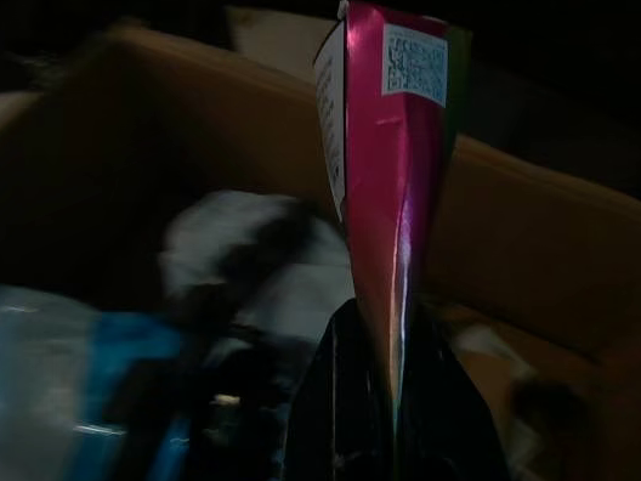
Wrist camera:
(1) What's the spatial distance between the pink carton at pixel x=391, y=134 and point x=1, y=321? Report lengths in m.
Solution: 0.321 meters
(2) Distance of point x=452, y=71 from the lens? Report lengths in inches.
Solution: 3.6 inches
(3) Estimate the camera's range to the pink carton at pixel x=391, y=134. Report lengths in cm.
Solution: 8.4 centimeters
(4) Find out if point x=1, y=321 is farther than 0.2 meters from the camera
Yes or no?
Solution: Yes
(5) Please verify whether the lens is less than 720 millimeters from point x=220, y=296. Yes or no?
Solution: Yes
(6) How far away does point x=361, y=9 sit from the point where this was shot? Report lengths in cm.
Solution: 9.2 centimeters
